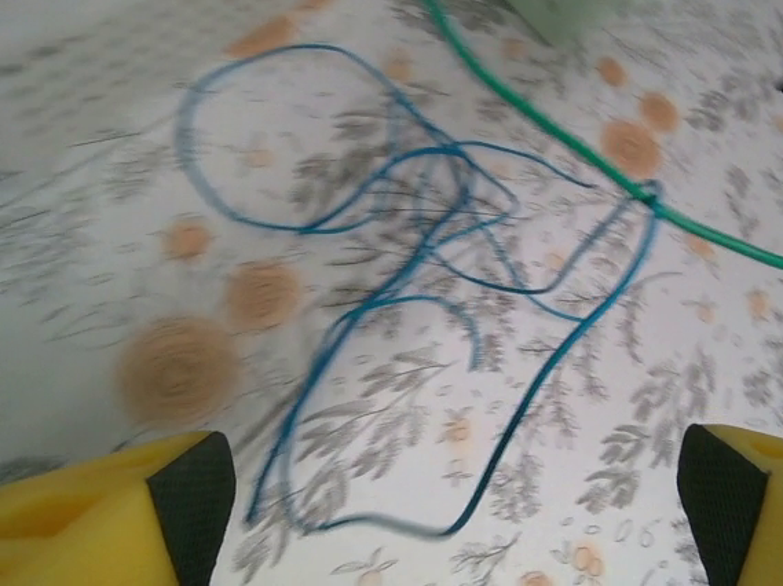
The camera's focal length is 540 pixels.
Operator: How far does the flower-printed table cover seen at (160, 317) sit to either side of the jaws?
Robot: 11.1 centimeters to the left
Operator: From the tips of the fingers, how far is it to the white perforated plastic basket seen at (108, 18)?
Robot: 24.9 centimeters
Operator: How far in the gripper's pointing direction does the flower-printed table cover seen at (160, 317) lie beyond the fingertips?
Robot: 10.4 centimeters
